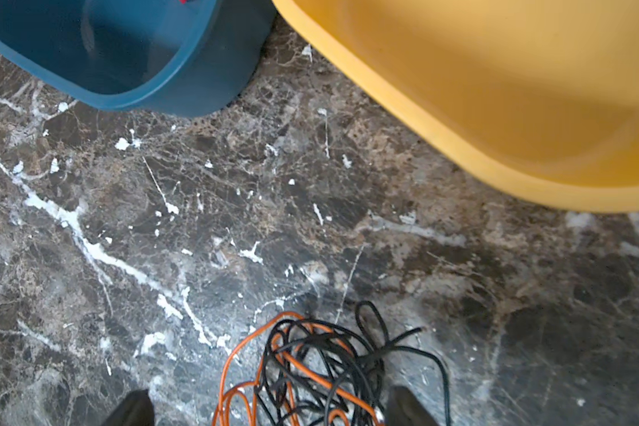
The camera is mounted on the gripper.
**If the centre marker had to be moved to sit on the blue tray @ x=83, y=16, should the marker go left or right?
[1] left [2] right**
1

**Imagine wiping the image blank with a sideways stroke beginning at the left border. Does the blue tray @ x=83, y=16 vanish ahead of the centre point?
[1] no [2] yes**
2

